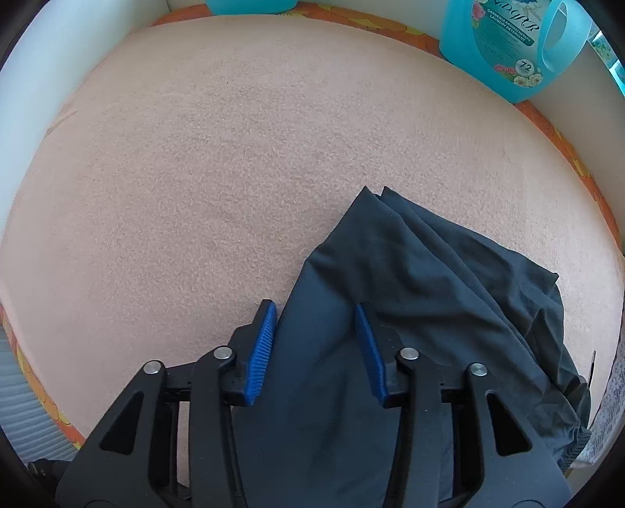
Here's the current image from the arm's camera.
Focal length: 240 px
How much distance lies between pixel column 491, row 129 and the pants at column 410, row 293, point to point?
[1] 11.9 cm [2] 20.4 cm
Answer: 2
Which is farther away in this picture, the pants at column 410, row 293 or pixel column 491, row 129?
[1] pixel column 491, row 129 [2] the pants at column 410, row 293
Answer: 1
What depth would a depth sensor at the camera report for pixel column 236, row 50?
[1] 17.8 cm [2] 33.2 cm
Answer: 1
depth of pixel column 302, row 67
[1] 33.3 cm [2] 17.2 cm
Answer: 2
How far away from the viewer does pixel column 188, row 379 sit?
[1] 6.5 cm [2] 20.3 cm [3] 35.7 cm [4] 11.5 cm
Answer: 1
